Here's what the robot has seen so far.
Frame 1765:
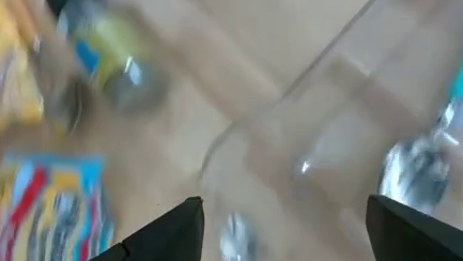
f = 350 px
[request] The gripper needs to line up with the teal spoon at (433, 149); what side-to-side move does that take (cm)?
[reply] Roughly 9.5 cm to the right for the teal spoon at (433, 149).
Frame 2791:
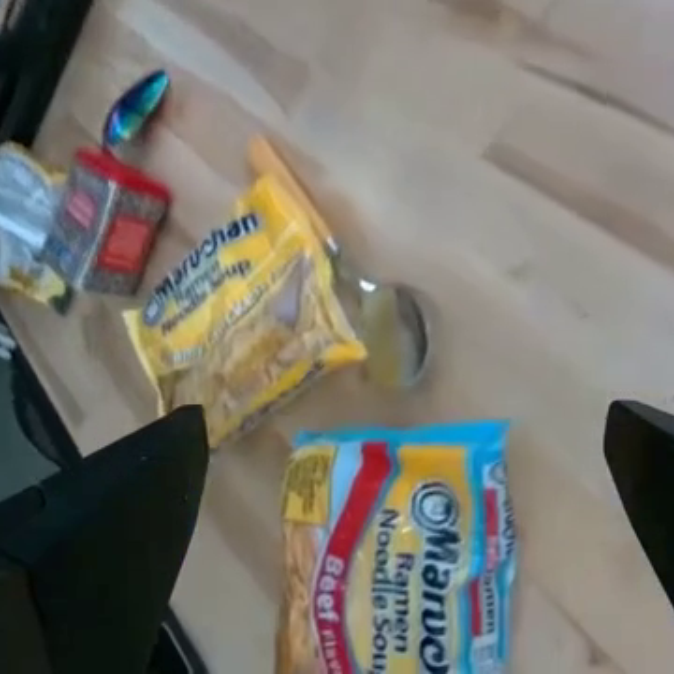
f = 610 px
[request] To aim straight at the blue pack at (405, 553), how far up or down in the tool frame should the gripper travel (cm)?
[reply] I'd say 11.0 cm down.
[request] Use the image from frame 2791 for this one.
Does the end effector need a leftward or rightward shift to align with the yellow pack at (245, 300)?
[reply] The answer is left.
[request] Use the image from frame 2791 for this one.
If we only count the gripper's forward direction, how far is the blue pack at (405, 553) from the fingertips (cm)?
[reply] Roughly 9.9 cm.
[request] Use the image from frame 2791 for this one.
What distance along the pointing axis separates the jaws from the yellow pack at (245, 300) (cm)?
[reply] About 20.4 cm along the axis.
